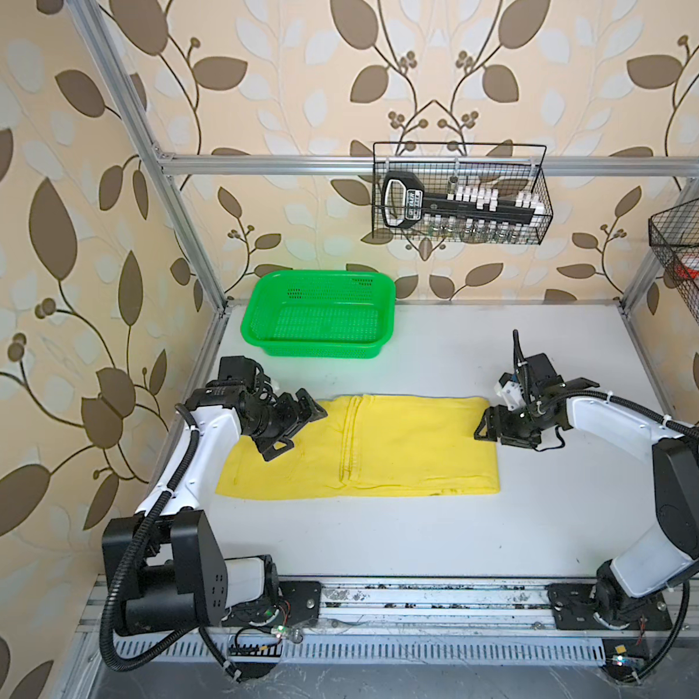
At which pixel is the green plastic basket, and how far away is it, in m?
(292, 313), 1.205 m
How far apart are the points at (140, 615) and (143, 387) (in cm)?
61.7
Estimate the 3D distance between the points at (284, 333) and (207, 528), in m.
0.77
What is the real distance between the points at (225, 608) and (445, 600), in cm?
44.2
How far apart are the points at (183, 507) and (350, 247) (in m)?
0.81
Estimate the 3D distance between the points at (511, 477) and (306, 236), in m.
0.75
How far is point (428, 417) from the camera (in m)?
0.97
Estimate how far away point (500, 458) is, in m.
0.93
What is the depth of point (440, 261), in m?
1.15
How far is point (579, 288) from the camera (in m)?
1.23
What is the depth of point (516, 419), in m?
0.81
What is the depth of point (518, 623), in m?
0.74
